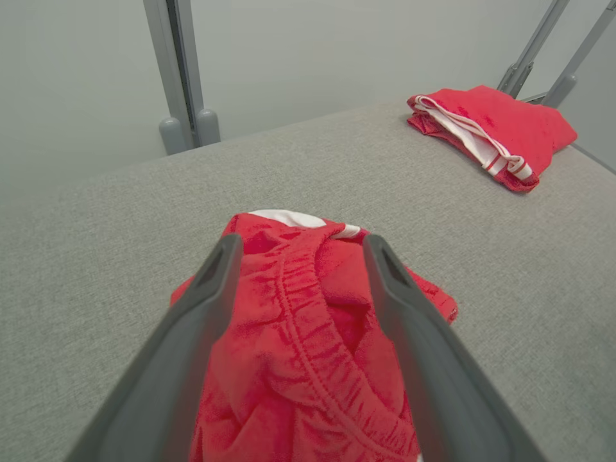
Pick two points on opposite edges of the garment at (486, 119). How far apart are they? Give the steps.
True size: about 16.0 cm
Edge pixels: (440, 89), (550, 161)
Size in the image = sqrt((550 - 440)^2 + (161 - 89)^2) = 131 px
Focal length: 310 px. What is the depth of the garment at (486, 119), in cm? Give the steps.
Distance from the camera = focal length * true size / size in the image = 310 * 16.0 / 131 = 37.9 cm
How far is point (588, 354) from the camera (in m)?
0.229
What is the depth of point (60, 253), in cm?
23.5
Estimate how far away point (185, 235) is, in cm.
25.5
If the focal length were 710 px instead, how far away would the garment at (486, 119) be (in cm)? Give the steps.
Distance from the camera = focal length * true size / size in the image = 710 * 16.0 / 131 = 86.7 cm
